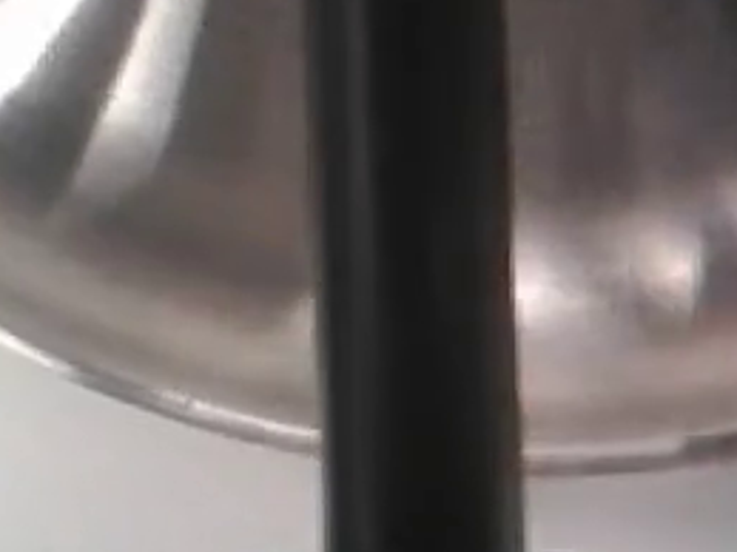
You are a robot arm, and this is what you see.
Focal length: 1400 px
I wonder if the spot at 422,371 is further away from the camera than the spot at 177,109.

no

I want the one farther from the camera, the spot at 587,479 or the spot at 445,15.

the spot at 587,479

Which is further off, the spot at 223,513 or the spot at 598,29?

the spot at 223,513

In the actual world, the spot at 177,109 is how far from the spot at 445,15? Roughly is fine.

~77 mm

